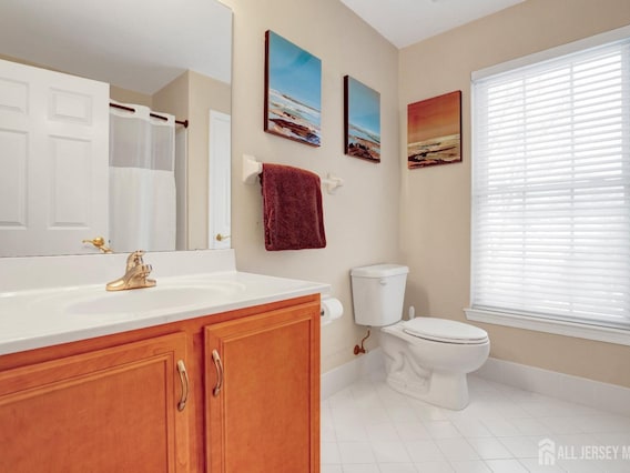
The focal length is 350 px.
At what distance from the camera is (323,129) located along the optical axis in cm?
200

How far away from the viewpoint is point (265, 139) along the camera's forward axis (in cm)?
167

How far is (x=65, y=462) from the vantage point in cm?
61

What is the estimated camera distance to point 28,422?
577mm

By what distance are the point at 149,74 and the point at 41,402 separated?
3.72 feet

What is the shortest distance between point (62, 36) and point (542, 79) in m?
2.42

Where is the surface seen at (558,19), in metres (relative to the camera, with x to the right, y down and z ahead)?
(1.39, -1.24, 2.05)

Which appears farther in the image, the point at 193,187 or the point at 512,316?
the point at 512,316

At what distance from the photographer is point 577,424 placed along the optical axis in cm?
179

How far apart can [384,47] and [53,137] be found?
87.5 inches

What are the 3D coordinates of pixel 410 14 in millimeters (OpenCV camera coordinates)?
(609, -1414, 2245)

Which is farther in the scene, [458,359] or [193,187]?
[458,359]

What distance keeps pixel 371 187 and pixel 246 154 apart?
105 cm

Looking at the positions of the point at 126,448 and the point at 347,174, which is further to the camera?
the point at 347,174

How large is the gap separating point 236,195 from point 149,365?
0.95 m

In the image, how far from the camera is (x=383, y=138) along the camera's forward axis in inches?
98.2

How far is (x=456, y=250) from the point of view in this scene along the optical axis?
240 centimetres

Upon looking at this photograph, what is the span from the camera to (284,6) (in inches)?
69.0

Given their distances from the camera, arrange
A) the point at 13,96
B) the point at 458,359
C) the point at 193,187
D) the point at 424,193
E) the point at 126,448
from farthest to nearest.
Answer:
the point at 424,193 → the point at 458,359 → the point at 193,187 → the point at 13,96 → the point at 126,448

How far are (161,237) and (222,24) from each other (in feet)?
3.12

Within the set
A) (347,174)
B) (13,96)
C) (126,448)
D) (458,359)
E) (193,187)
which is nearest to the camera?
(126,448)

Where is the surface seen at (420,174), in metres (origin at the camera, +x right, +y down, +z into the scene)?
(0.77, -0.45, 2.57)

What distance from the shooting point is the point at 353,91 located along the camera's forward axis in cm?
217
